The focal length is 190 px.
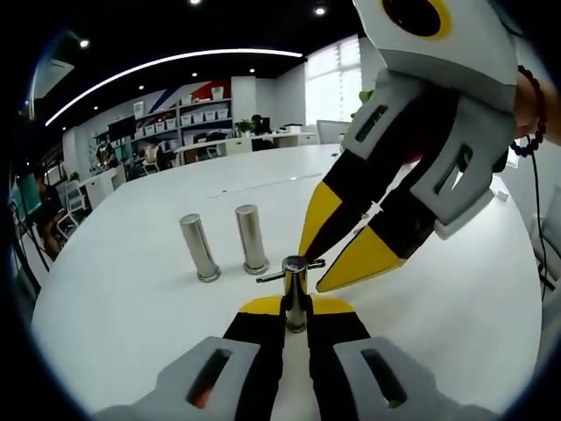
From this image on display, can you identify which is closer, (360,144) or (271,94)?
(360,144)

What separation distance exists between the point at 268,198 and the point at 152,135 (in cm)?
527.5

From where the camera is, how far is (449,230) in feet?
0.167

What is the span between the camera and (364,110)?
0.084 meters

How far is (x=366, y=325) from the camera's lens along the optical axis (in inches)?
4.46

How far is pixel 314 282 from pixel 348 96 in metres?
3.643

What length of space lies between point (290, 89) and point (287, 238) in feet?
17.865

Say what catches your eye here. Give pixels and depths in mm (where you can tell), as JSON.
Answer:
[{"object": "cotter pin", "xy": [268, 277]}, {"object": "metal pin", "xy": [296, 283], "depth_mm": 97}, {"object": "white table", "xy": [131, 324]}]

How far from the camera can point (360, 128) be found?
84 mm

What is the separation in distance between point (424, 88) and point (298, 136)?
11.398 feet

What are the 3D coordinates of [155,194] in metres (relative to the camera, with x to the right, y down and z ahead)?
(-0.384, -0.054, 0.418)

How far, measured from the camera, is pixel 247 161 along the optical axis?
698 mm

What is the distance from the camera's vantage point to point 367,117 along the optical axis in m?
0.082

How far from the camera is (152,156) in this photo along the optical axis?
3.033 meters

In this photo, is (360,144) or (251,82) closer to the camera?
(360,144)

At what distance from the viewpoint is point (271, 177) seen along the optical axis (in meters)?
0.471

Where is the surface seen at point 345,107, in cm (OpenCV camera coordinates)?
(101.7, -199.8, 298.4)

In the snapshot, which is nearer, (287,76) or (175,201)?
(175,201)
